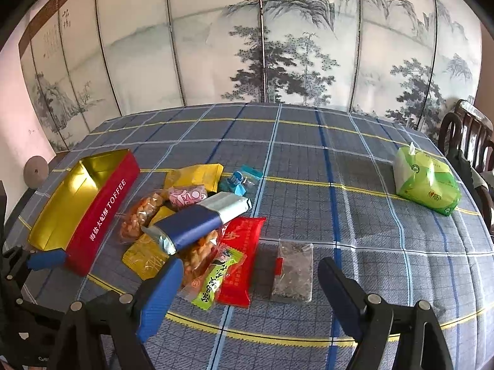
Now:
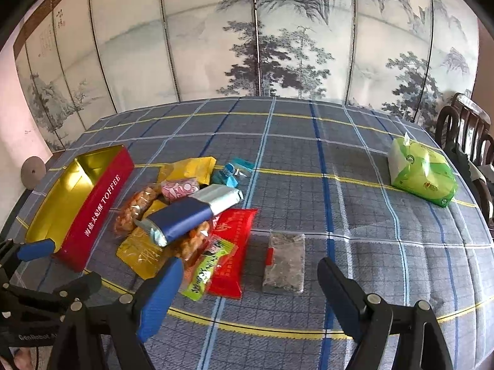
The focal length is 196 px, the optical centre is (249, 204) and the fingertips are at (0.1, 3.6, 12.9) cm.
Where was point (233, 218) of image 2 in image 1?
[241, 226]
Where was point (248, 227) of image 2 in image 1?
[256, 235]
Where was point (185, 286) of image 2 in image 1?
[194, 295]
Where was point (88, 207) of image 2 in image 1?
[93, 211]
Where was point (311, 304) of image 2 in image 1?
[318, 312]
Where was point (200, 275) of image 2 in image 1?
[210, 284]
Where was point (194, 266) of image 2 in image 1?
[204, 275]
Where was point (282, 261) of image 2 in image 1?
[290, 270]
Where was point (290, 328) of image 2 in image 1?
[297, 336]
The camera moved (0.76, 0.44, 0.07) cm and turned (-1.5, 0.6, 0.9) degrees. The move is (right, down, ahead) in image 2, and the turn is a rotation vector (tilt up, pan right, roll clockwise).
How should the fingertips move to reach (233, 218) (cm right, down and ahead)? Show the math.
Match in image 1: (241, 226)
Lens distortion: small
Without the rotation = (241, 226) rotated by (1.5, -0.6, -0.9) degrees = (239, 221)
Shift in x = 239 - 233 = 6 px, too small to triangulate
Depth ≈ 21.9 cm
Right of the camera = (x - centre x) × depth / focal length = (233 - 249) × 21.9 / 196 = -1.8 cm
Down from the camera = (y - centre y) × depth / focal length = (218 - 204) × 21.9 / 196 = 1.6 cm
From the fingertips = (right, down, depth) - fingertips = (-1.8, 1.6, 21.9) - (0.1, 3.6, 12.9) = (-1.9, -2.0, 9.0) cm
Between the fingers? no
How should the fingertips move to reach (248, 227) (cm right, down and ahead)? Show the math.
Match in image 1: (256, 235)
Lens distortion: small
Without the rotation = (256, 235) rotated by (1.5, -0.6, -0.9) degrees = (254, 230)
Shift in x = 254 - 248 = 6 px, too small to triangulate
Depth ≈ 21.6 cm
Right of the camera = (x - centre x) × depth / focal length = (248 - 249) × 21.6 / 196 = -0.1 cm
Down from the camera = (y - centre y) × depth / focal length = (227 - 204) × 21.6 / 196 = 2.5 cm
From the fingertips = (right, down, depth) - fingertips = (-0.1, 2.5, 21.6) - (0.1, 3.6, 12.9) = (-0.2, -1.1, 8.7) cm
Between the fingers? no
